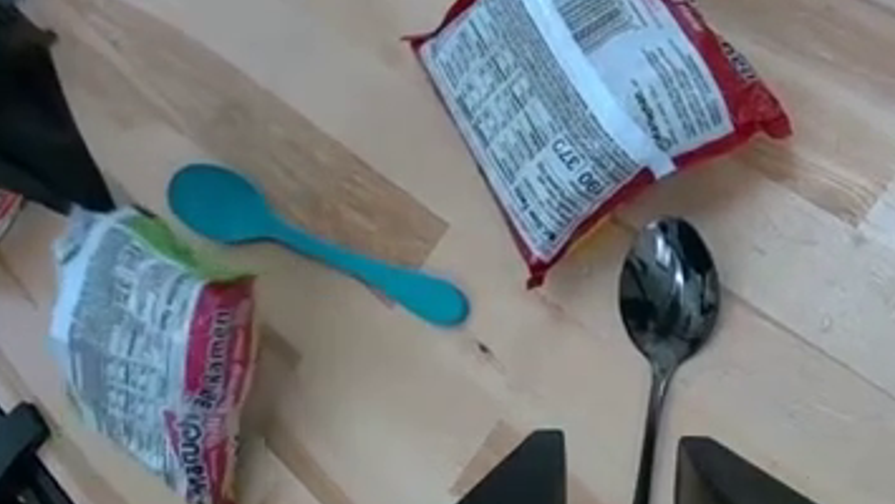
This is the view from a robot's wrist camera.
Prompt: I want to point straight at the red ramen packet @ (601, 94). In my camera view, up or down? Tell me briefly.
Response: Move the hand up.

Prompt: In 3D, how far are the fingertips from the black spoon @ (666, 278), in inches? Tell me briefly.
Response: roughly 8 in

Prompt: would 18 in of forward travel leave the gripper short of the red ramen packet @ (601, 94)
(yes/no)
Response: No.

